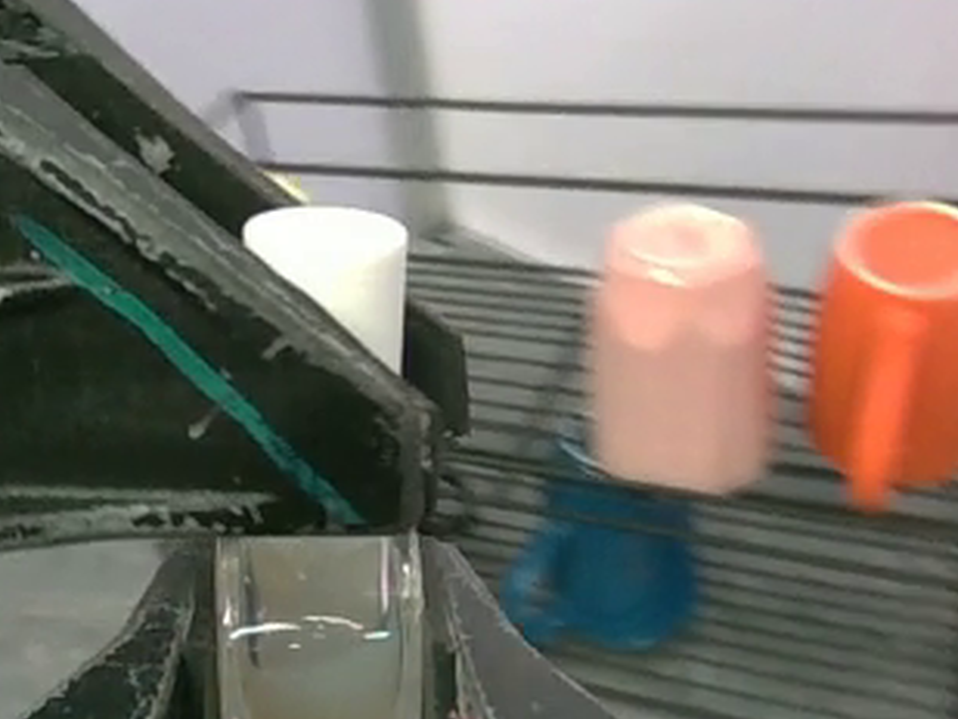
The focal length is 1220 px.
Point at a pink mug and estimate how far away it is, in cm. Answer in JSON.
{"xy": [677, 345], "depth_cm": 49.4}
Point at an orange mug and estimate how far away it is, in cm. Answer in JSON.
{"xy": [919, 289], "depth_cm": 46.5}
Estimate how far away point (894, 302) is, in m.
0.466
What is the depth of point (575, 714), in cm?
9.7
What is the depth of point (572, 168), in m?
0.893
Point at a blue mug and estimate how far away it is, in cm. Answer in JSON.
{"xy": [603, 577], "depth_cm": 61.6}
